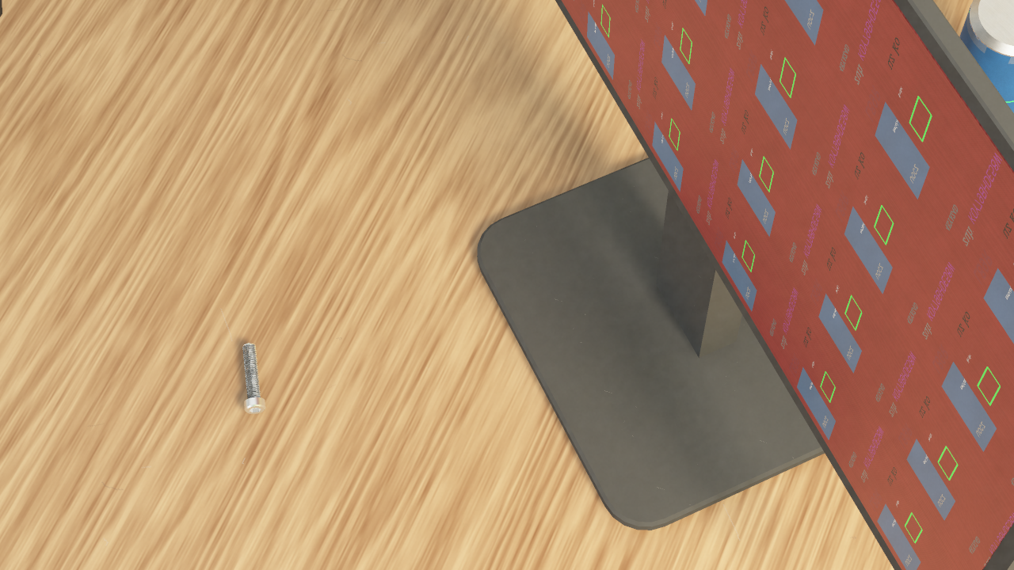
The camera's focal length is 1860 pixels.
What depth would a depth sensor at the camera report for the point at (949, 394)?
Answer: Approx. 743 mm.
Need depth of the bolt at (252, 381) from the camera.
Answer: Approx. 1096 mm.
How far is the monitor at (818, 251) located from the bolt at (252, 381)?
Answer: Approx. 407 mm.
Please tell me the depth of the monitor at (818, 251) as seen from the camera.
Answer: Approx. 816 mm.
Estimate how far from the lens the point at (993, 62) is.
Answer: Approx. 1063 mm.
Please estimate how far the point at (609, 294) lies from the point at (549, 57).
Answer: Approx. 183 mm.
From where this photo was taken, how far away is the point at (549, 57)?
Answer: Approx. 1211 mm.
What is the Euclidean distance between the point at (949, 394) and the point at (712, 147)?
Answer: Approx. 202 mm.
